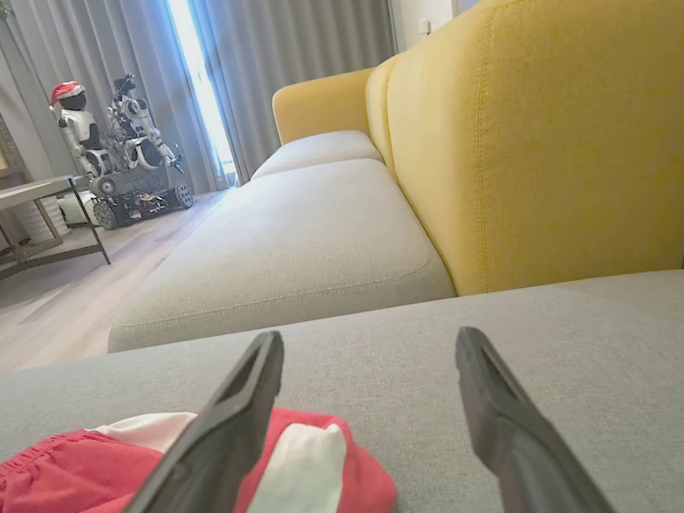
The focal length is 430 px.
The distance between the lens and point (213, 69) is 143 inches.
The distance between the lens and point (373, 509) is 8 inches.
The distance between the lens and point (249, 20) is 138 inches.
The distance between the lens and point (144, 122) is 131 inches.
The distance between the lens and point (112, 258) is 95 inches.
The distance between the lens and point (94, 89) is 141 inches.
